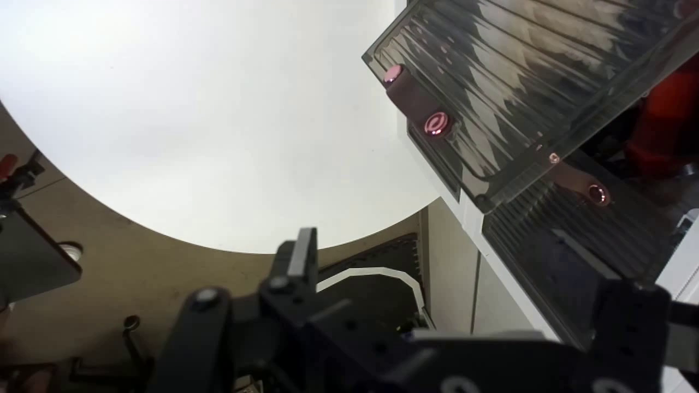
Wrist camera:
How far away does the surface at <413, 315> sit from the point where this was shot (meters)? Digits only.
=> 2.408
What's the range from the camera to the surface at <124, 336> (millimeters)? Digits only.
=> 2135
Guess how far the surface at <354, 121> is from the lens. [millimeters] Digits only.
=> 759
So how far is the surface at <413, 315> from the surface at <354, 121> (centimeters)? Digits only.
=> 189.5
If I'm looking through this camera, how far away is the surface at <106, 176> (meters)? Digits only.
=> 0.712
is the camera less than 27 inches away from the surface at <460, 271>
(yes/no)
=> no
